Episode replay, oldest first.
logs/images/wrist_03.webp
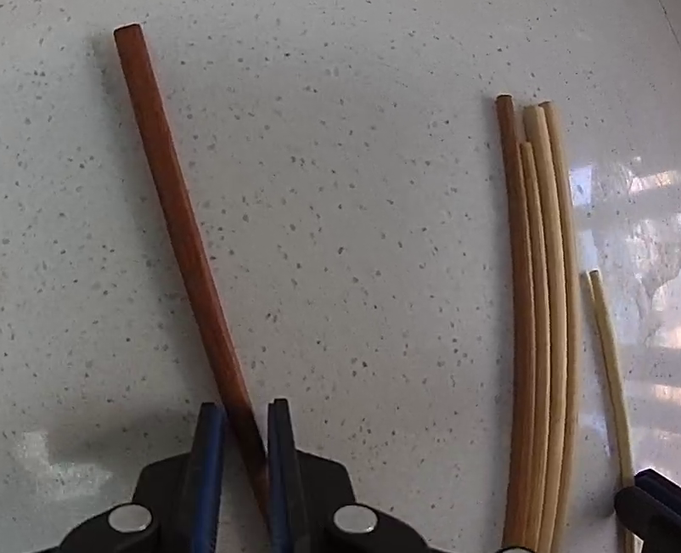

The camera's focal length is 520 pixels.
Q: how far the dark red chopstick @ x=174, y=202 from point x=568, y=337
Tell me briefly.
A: ~12.8 centimetres
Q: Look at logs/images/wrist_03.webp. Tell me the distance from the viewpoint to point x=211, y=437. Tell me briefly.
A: Looks like 10.2 centimetres.
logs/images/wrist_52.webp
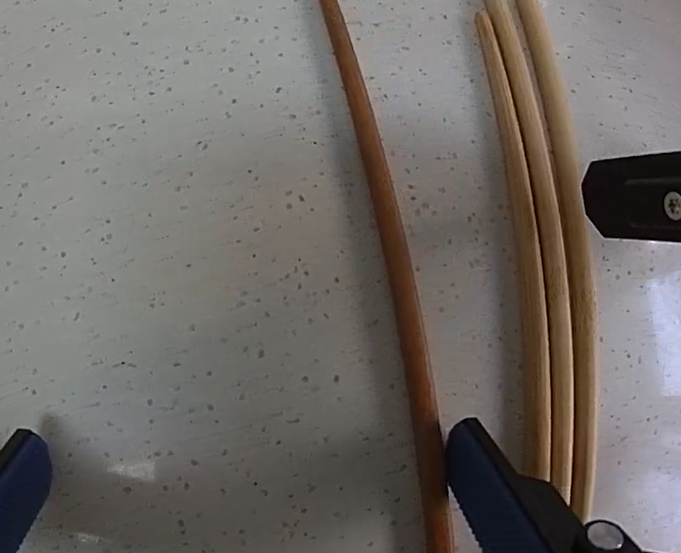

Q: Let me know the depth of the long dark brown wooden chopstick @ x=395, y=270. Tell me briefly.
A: Depth: 12.9 centimetres.
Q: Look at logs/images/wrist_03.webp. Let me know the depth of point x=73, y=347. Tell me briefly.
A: Somewhere near 11.7 centimetres.
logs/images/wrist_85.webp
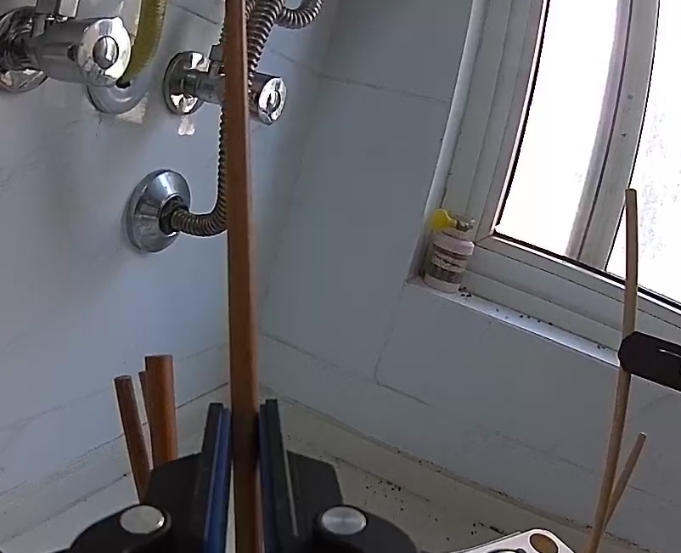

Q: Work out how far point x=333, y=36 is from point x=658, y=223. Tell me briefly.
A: Around 44.2 centimetres.
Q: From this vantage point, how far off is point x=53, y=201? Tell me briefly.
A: The camera is 28.1 centimetres from point x=53, y=201.
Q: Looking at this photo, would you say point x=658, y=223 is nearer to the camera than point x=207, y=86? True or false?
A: False
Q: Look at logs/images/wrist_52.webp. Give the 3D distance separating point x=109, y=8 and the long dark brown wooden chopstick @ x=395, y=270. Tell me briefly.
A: I get 11.1 centimetres.
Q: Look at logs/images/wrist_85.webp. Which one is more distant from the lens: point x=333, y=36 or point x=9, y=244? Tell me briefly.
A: I think point x=333, y=36.
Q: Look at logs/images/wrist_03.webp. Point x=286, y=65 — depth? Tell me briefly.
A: About 13.8 centimetres.
